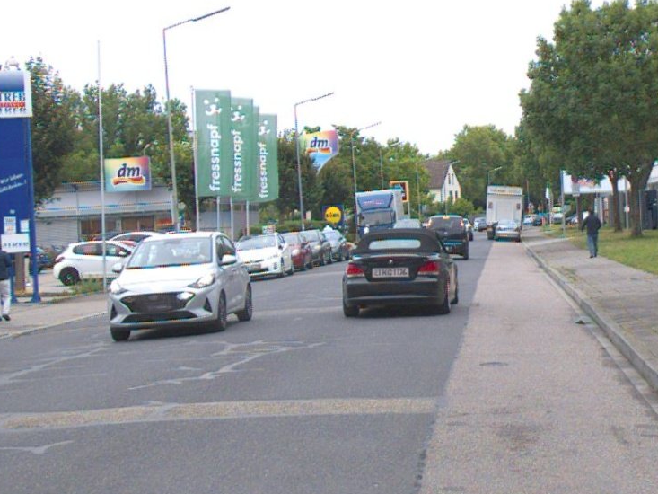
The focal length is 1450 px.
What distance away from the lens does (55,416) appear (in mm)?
12347

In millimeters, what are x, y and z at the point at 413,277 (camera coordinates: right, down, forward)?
(1317, 461, 22621)

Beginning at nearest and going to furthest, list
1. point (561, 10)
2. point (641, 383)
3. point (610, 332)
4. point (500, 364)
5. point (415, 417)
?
point (415, 417) < point (641, 383) < point (500, 364) < point (610, 332) < point (561, 10)

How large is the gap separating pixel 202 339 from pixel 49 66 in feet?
87.6

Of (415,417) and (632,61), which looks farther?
(632,61)

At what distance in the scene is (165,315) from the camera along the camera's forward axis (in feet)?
72.6

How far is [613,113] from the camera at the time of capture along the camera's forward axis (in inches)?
2393

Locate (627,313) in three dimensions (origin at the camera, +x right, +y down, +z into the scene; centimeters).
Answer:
(431, 93, 2071)

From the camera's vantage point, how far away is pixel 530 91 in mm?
63218

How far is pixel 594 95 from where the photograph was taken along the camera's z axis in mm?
60888

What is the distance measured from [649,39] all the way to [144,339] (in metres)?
44.4

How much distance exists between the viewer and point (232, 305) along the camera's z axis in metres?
23.2

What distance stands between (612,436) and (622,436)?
0.23 feet

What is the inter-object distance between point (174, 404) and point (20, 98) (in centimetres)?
2915

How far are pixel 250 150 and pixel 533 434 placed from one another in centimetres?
5160

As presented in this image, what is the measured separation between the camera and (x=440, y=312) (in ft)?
75.3

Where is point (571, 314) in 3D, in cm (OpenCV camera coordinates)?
(392, 105, 2329)

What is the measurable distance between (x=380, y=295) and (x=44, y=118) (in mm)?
25000

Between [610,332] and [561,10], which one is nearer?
[610,332]

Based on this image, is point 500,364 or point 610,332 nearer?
point 500,364

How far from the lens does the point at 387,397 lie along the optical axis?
41.0 feet

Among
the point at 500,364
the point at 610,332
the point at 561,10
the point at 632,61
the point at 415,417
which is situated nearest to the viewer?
the point at 415,417

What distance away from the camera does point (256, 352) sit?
58.2 feet
